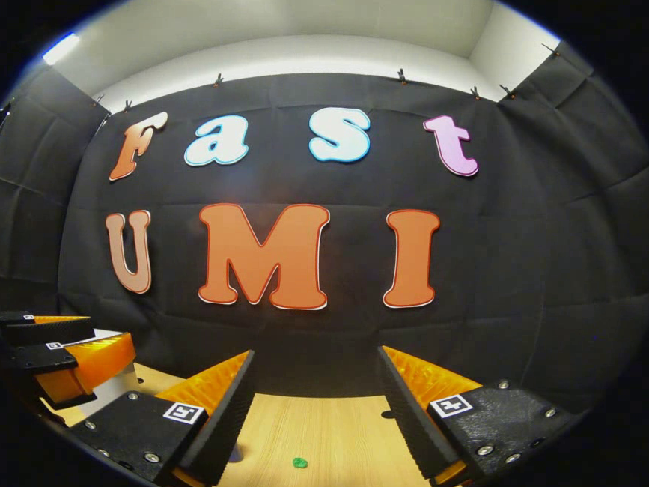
How far is the spot at pixel column 245, row 260 from where the picture was taken?
A. 41.1 centimeters B. 122.8 centimeters C. 59.2 centimeters D. 85.2 centimeters
C

I'd like the distance from the camera to the spot at pixel column 379, row 233.
A. 160.7 centimeters B. 98.9 centimeters C. 60.9 centimeters
C

What distance separates the spot at pixel column 394, row 280 from the camera?
A. 29.8 centimeters B. 14.8 centimeters C. 60.1 centimeters
C

Quick one: depth of the spot at pixel column 376, row 153?
A. 63.2 centimeters B. 120.3 centimeters C. 228.8 centimeters
A

